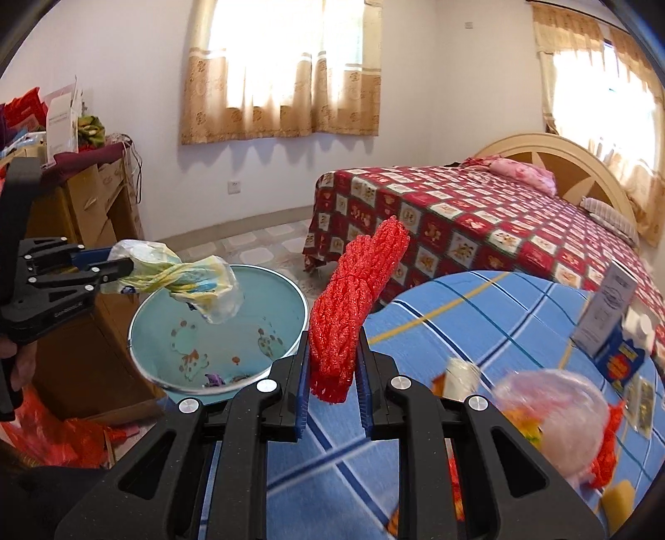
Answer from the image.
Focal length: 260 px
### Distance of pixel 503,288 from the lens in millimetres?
315 mm

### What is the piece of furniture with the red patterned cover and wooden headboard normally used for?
Sleeping or resting

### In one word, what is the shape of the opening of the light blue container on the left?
Round

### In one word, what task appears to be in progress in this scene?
Tidying

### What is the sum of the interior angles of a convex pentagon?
540 degrees

